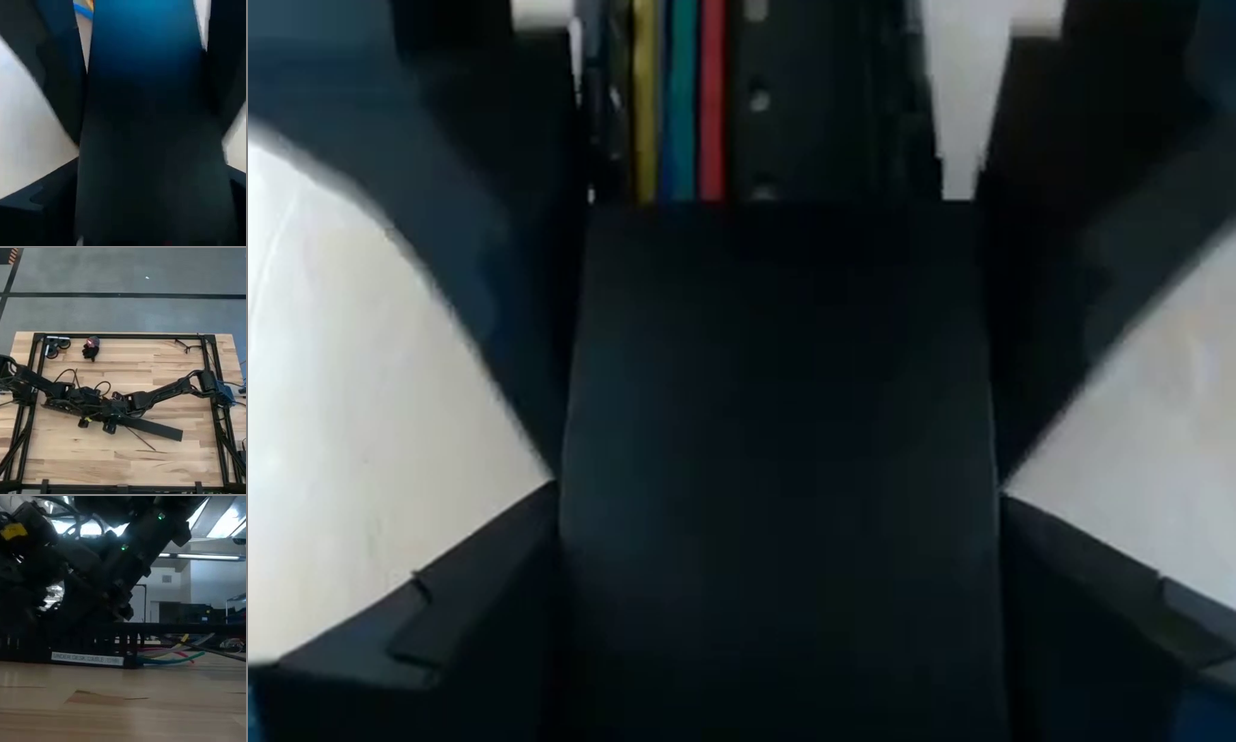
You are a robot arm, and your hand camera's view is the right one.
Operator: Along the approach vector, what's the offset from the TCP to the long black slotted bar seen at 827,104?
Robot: 2.1 cm
